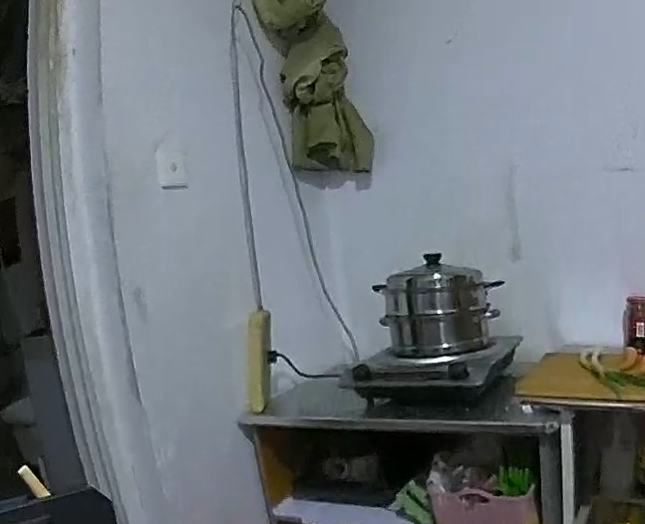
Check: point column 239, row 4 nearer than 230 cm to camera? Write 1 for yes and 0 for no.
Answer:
1
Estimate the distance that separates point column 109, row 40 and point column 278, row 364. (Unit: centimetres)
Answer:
88.9 cm
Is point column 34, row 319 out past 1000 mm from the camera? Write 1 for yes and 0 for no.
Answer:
1
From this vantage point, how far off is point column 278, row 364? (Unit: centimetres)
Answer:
153.9 cm
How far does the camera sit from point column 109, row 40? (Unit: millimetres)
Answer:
1205 mm
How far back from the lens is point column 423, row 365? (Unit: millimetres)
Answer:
1264 mm
